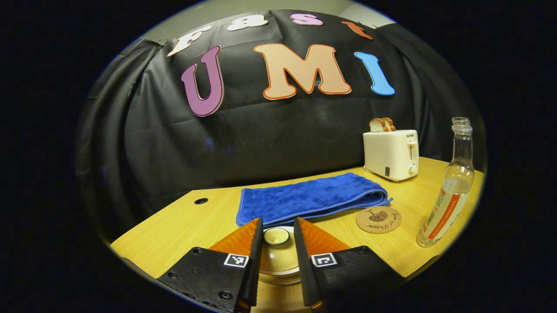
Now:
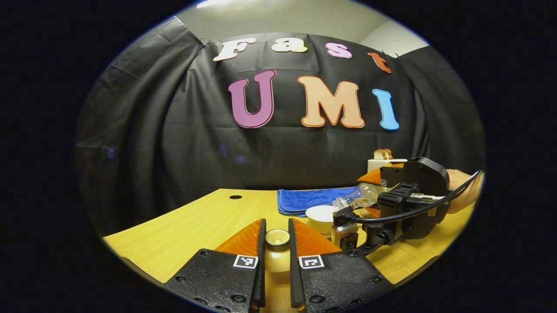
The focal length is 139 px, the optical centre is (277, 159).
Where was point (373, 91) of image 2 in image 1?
[355, 54]
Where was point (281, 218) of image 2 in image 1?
hidden
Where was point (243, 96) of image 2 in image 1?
[194, 82]
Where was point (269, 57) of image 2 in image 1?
[223, 37]
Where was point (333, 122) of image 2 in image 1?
[308, 90]
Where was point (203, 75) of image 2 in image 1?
[158, 73]
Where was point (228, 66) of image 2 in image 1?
[180, 57]
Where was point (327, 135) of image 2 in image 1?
[302, 108]
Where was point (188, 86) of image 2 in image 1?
[143, 88]
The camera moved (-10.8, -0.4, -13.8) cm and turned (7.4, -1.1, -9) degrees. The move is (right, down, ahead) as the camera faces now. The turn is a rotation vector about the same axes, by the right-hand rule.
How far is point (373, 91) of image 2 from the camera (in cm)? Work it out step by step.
Same point in image 1: (355, 54)
Lens distortion: too large to triangulate
Estimated depth ≈ 58.8 cm
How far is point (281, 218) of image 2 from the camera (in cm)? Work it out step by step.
Same point in image 1: hidden, so can't triangulate
Estimated depth ≈ 33.2 cm
